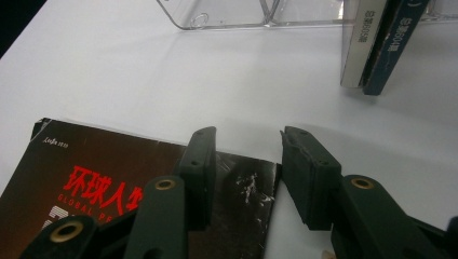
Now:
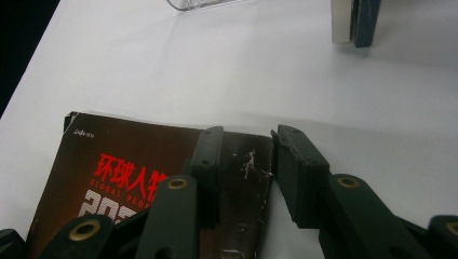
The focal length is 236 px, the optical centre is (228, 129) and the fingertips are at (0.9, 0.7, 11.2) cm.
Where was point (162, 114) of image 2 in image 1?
[151, 129]
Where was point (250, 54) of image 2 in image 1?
[253, 83]
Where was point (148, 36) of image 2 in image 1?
[144, 49]
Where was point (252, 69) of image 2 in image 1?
[254, 98]
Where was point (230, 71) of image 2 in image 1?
[231, 97]
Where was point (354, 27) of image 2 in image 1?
[367, 75]
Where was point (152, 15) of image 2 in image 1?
[151, 29]
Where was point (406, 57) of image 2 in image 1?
[413, 110]
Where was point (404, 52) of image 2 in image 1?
[411, 105]
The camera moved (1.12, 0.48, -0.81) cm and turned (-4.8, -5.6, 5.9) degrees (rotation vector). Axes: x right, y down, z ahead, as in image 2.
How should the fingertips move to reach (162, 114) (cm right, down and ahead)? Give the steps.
Match in image 1: (151, 129)
Lens distortion: small
Corrected for the turn = (151, 129) rotated by (4.8, 5.6, -5.9) degrees = (175, 116)
Parallax in x = 175 − 162 = 13 px
Pixels from centre = 175 − 228 = -53 px
Depth = (focal length × move right − pixels from centre × move ahead) / parallax = (236 × 1.12 − (-53) × (-0.81)) / 13 = (264.32 − 42.93) / 13 = 221.39 / 13 = 17.0 cm
Right of the camera = (x − centre x) × depth / focal length = (162 − 228) × 17.0 / 236 = -4.8 cm
Down from the camera = (y − centre y) × depth / focal length = (114 − 129) × 17.0 / 236 = -1.1 cm
Offset = (right, down, depth) − fingertips = (-4.8, -1.1, 17.0) − (0.9, 0.7, 11.2) = (-5.7, -1.8, 5.8) cm
If I closed now, would that point be between the fingertips? no
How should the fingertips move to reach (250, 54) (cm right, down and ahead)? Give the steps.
Match in image 1: (253, 83)
Lens distortion: small
Corrected for the turn = (253, 83) rotated by (4.8, 5.6, -5.9) degrees = (271, 58)
Parallax in x = 271 − 250 = 21 px
Pixels from centre = 271 − 228 = 43 px
Depth = (focal length × move right − pixels from centre × move ahead) / parallax = (236 × 1.12 − 43 × (-0.81)) / 21 = (264.32 − (-34.83)) / 21 = 299.15 / 21 = 14.2 cm
Right of the camera = (x − centre x) × depth / focal length = (250 − 228) × 14.2 / 236 = 1.3 cm
Down from the camera = (y − centre y) × depth / focal length = (54 − 129) × 14.2 / 236 = -4.5 cm
Offset = (right, down, depth) − fingertips = (1.3, -4.5, 14.2) − (0.9, 0.7, 11.2) = (0.4, -5.2, 3.0) cm
If I closed now, would that point be between the fingertips? no
